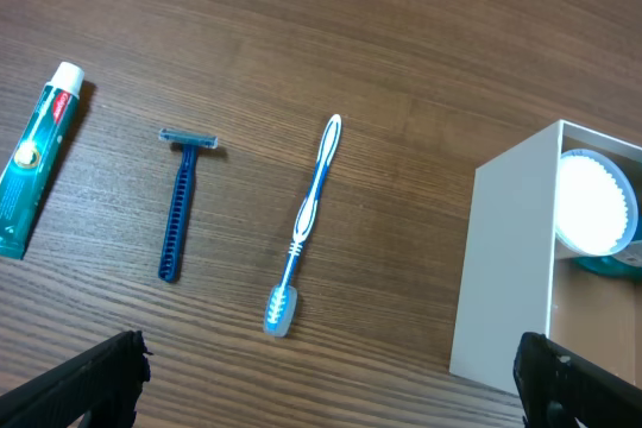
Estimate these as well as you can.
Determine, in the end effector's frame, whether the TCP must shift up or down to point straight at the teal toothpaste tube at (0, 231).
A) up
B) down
B)
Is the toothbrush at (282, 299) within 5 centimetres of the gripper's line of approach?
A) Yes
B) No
B)
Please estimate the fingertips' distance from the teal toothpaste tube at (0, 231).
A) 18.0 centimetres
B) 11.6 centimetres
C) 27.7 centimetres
C)
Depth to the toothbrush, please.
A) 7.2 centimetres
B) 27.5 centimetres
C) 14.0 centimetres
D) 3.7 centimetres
B)
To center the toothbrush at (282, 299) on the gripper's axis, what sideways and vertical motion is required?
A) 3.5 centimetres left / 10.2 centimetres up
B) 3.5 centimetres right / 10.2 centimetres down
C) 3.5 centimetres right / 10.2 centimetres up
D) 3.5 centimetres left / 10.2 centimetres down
D)
